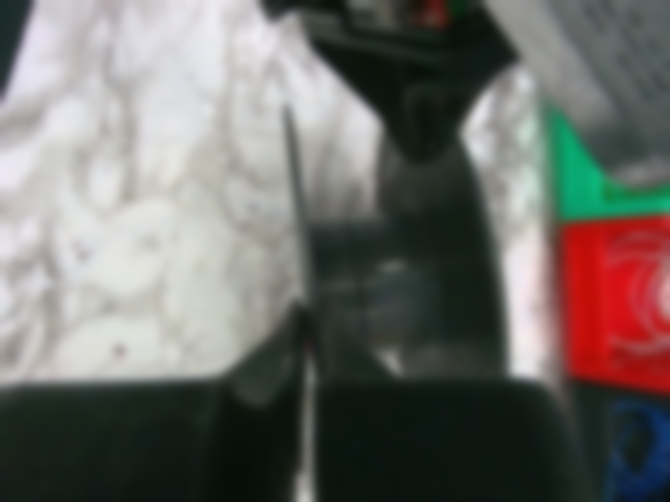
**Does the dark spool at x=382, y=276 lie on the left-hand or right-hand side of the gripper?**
right

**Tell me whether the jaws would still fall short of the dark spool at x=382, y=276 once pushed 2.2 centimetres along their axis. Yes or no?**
yes

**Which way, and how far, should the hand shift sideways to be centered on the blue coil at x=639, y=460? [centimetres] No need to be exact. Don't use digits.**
twenty-six centimetres to the right

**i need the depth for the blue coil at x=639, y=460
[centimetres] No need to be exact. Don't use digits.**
thirty-four centimetres

